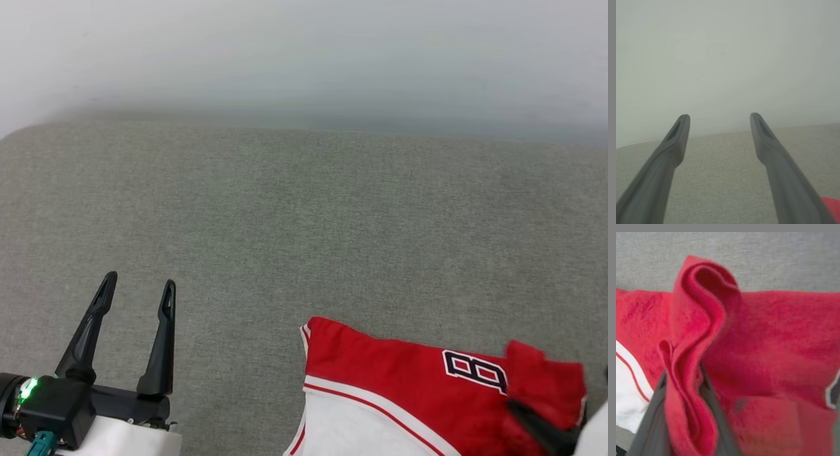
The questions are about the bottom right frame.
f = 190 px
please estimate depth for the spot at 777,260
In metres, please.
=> About 0.178 m.
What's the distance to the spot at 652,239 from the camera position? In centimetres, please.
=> It's about 23.4 cm away.
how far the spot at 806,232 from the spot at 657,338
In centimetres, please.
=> roughly 16.1 cm
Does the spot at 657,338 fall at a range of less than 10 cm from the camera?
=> No
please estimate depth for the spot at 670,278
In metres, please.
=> Roughly 0.207 m from the viewpoint.
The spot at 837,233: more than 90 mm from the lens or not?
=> Yes
